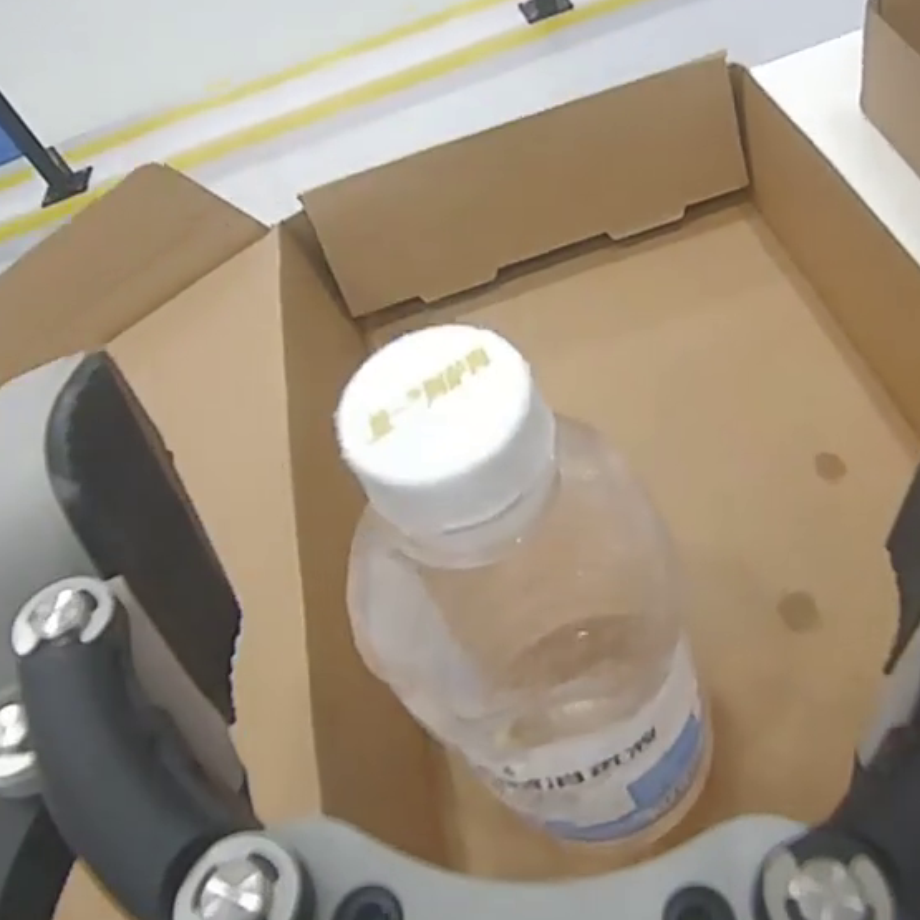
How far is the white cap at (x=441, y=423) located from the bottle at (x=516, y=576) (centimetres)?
~3.1 cm

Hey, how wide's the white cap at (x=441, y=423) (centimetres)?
~2.8 cm

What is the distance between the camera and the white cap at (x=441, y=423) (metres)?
~0.112 m

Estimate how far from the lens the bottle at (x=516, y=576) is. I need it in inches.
~5.0 in

